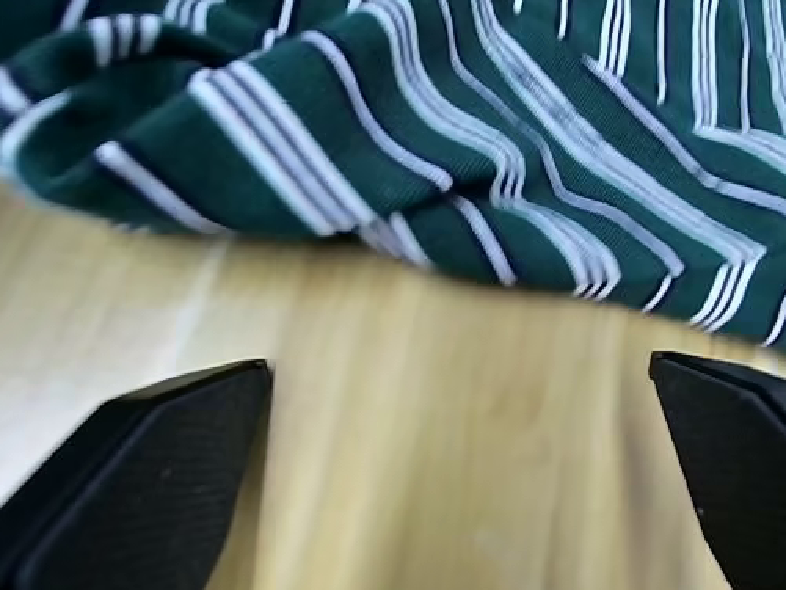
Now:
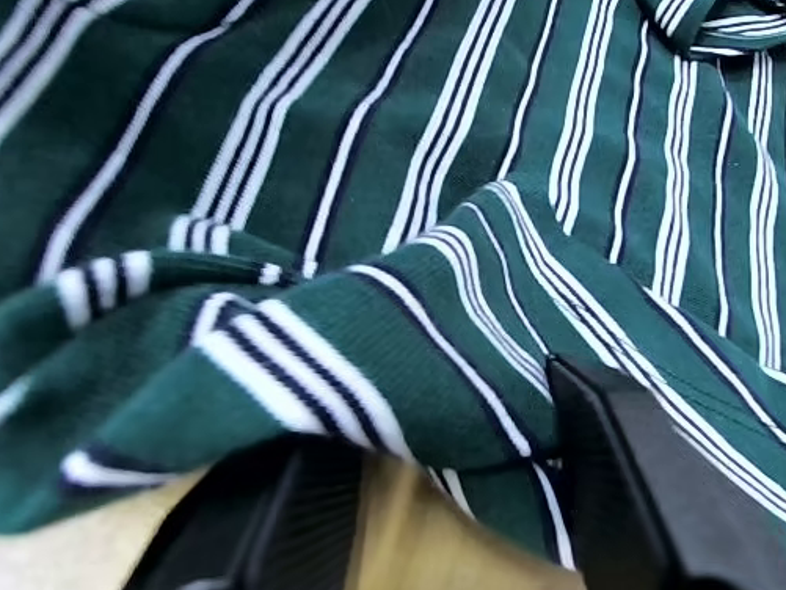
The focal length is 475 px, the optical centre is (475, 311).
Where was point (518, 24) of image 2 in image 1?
out of view
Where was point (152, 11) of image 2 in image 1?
out of view
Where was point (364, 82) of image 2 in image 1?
out of view
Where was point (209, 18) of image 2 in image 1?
out of view
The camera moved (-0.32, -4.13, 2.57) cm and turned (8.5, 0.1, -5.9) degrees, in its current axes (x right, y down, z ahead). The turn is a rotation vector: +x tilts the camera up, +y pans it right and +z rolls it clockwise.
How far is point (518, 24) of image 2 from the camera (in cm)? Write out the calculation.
In image 1: out of view, so can't triangulate
Depth ≈ 15.3 cm
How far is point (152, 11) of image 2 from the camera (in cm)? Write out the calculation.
In image 1: out of view, so can't triangulate
Depth ≈ 9.9 cm
